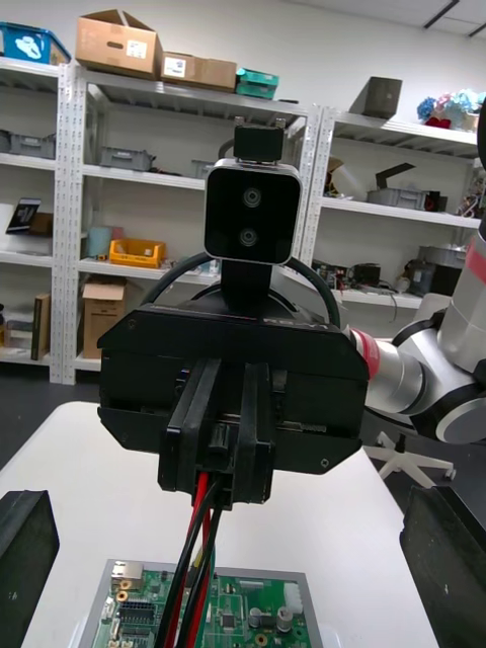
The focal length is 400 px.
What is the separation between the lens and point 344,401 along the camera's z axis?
168 mm

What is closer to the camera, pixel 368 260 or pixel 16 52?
pixel 16 52

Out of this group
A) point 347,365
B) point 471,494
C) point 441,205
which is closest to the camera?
point 347,365

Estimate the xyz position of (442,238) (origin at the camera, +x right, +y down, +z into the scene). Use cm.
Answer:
(146.8, -60.8, 285.0)

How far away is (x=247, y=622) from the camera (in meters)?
0.329

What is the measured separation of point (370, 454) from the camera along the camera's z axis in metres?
1.929

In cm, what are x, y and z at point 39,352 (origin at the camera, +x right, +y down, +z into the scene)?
(-121.8, 18.6, 241.4)

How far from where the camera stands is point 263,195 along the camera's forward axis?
0.179 m

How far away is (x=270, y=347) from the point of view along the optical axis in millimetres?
165

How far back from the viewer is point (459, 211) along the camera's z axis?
8.806ft

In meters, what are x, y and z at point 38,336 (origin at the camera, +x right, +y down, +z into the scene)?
(-1.211, 0.086, 2.387)

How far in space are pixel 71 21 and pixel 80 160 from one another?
0.880 metres

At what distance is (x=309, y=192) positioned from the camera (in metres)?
2.328

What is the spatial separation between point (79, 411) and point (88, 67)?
1.935 metres

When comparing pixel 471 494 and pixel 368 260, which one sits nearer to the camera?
pixel 471 494

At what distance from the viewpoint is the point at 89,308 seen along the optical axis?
243.8 centimetres

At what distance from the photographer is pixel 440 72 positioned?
2.560 m

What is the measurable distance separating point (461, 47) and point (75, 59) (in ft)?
7.782

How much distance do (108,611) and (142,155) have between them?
230.2 centimetres

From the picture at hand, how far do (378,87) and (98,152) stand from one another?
1.637 metres

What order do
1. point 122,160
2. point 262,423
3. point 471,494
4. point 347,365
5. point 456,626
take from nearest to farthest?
1. point 456,626
2. point 262,423
3. point 347,365
4. point 471,494
5. point 122,160

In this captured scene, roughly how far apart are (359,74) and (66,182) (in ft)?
6.380

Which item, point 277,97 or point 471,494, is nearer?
point 471,494
